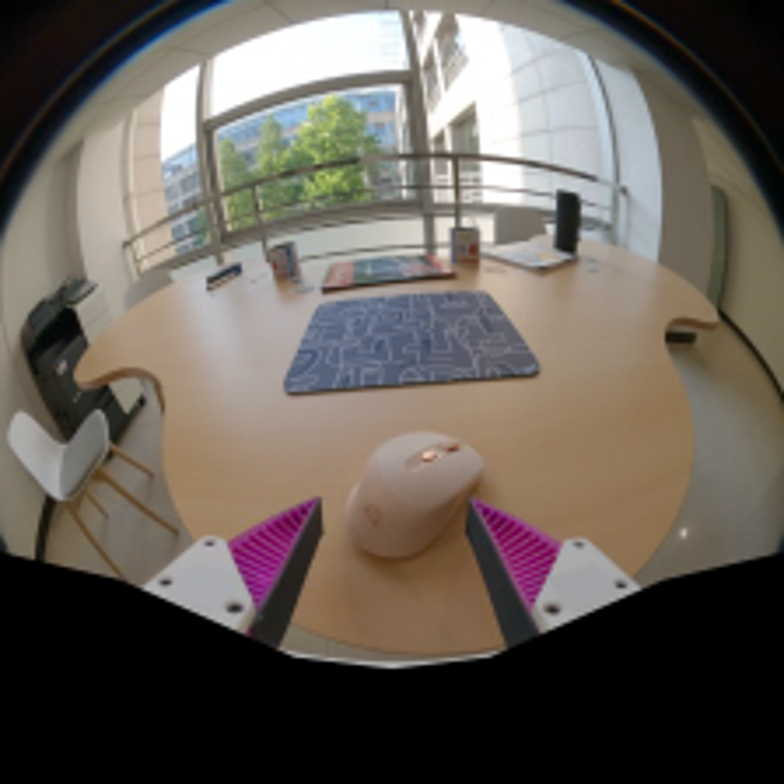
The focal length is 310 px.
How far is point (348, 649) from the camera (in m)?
0.636
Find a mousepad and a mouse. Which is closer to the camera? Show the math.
Mousepad: pixel (446, 337), depth ≈ 39.5 cm
Mouse: pixel (411, 484), depth ≈ 18.5 cm
Comparison: 18.5 < 39.5
Closer: mouse
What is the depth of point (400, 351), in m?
0.378
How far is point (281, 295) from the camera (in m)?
0.605
